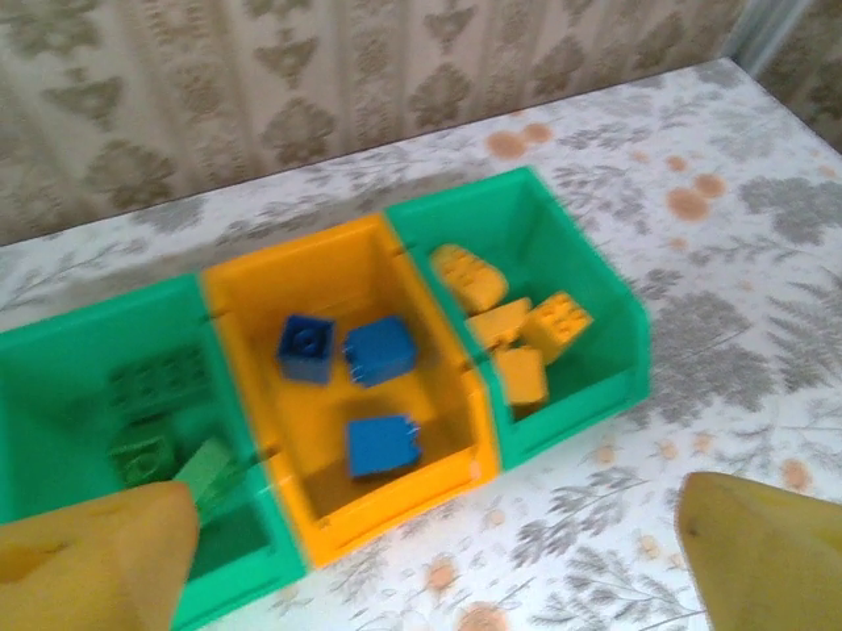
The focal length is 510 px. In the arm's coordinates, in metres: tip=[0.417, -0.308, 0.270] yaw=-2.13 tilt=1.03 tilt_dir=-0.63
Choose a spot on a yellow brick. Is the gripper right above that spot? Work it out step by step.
Yellow brick: at (554, 325)
Where the gripper would land: (387, 601)
Error right in the image ≈ 0.107 m
Error up in the image ≈ 0.164 m
Image right, in the arm's axes = (cos(yaw), sin(yaw)) = (cos(-2.13), sin(-2.13)) = (-0.531, -0.848)
Image up, in the arm's axes = (-sin(yaw), cos(yaw)) = (0.848, -0.531)
Move = error right * image right + error up * image up = 0.107 * (-0.531, -0.848) + 0.164 * (0.848, -0.531) = (0.082, -0.178) m
Target = tip + move = (0.417, -0.308) + (0.082, -0.178) = (0.499, -0.486) m
Length of the move = sqrt(0.082^2 + (-0.178)^2) = 0.196 m
Lined up (within 0.02 m)? 0.196 >= 0.02, so no
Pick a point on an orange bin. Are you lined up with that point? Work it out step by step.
Orange bin: at (349, 275)
Where the gripper would land: (387, 601)
Error right in the image ≈ -0.036 m
Error up in the image ≈ 0.202 m
Image right, in the arm's axes = (cos(yaw), sin(yaw)) = (cos(-2.13), sin(-2.13)) = (-0.531, -0.848)
Image up, in the arm's axes = (-sin(yaw), cos(yaw)) = (0.848, -0.531)
Move = error right * image right + error up * image up = -0.036 * (-0.531, -0.848) + 0.202 * (0.848, -0.531) = (0.190, -0.077) m
Target = tip + move = (0.417, -0.308) + (0.190, -0.077) = (0.607, -0.385) m
Length of the move = sqrt(0.190^2 + (-0.077)^2) = 0.205 m
Lined up (within 0.02 m)? 0.205 >= 0.02, so no
